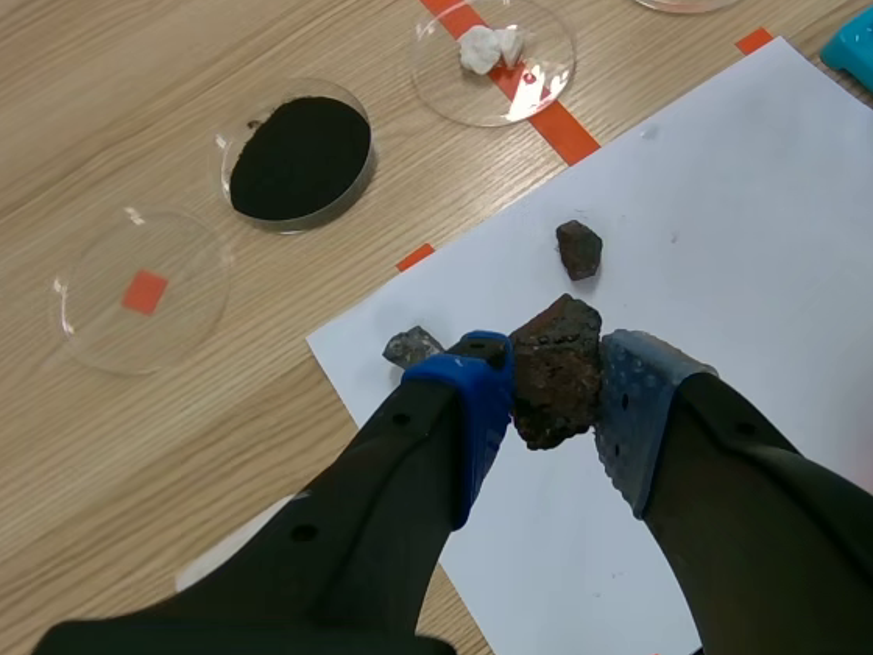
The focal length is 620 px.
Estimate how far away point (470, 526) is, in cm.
26.2
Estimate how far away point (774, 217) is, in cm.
29.2
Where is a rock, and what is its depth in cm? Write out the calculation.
Pixel: (579, 240)
Edge pixels: (574, 219), (588, 277)
Size in pixels = √((588 - 574)² + (277 - 219)²) = 60 px
Physical size ≈ 2.8 cm
Depth = focal length × physical size / size in pixels = 620 × 2.8 / 60 = 28.9 cm
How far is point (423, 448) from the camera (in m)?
0.100
